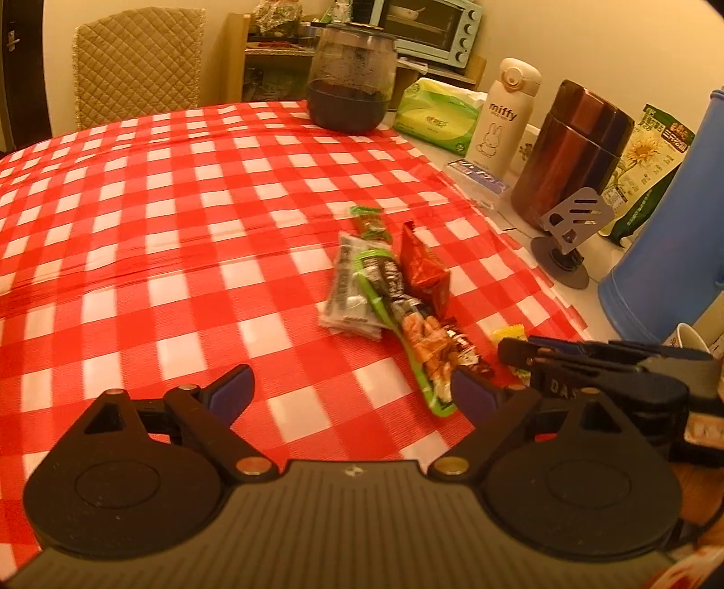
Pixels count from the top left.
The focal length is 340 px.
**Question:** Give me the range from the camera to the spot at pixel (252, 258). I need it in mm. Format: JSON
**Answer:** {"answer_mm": 251}

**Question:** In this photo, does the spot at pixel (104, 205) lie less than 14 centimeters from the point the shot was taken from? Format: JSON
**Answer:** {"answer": false}

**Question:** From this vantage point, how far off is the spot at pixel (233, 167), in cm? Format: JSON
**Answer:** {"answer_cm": 34.2}

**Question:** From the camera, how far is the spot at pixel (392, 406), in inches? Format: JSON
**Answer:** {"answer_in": 7.6}

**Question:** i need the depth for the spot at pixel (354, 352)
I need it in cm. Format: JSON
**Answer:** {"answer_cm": 21.4}

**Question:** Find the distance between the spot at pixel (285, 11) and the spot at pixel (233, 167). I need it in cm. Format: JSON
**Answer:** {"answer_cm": 91.5}

